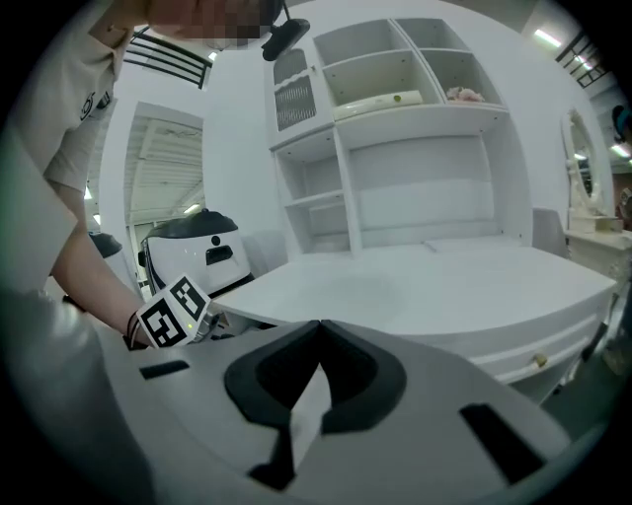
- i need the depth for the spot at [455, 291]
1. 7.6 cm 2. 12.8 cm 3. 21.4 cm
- 3
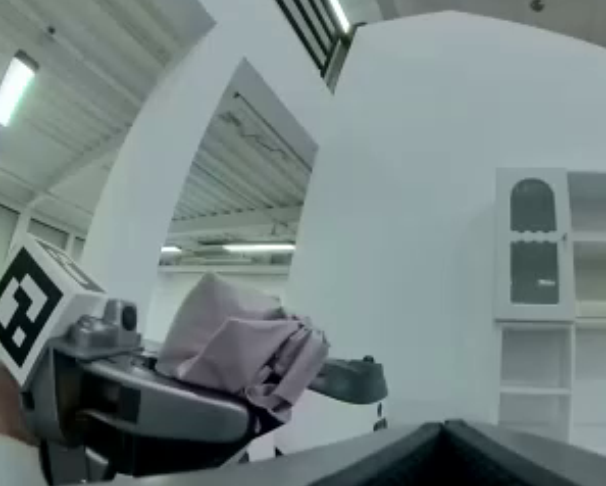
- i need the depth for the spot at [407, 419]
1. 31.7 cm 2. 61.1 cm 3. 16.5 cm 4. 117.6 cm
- 4
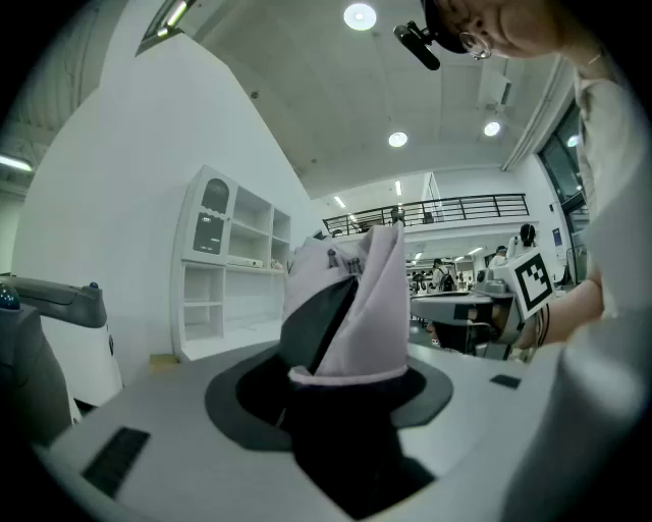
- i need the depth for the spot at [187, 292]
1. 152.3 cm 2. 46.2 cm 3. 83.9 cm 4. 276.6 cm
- 3
